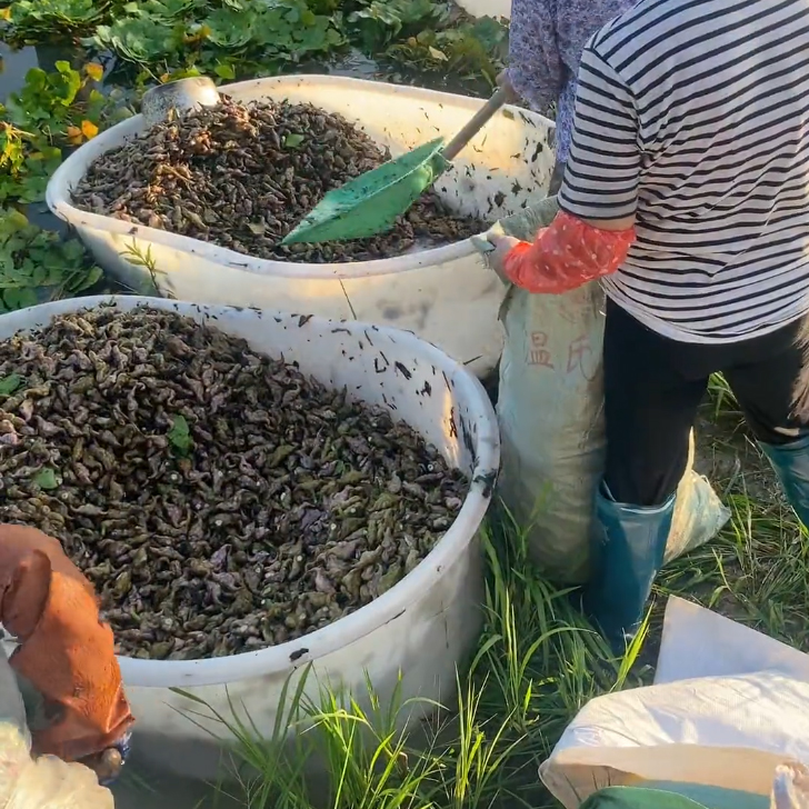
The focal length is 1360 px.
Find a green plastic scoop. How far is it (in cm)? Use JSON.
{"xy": [386, 189], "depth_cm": 359.9}
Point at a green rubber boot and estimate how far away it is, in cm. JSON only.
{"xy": [626, 565], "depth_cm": 299.0}
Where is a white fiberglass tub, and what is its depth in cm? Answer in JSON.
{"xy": [367, 285], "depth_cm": 353.9}
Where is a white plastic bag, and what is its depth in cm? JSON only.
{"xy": [567, 425], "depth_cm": 294.3}
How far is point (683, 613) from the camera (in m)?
2.847
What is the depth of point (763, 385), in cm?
275.7
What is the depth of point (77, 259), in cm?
422.6
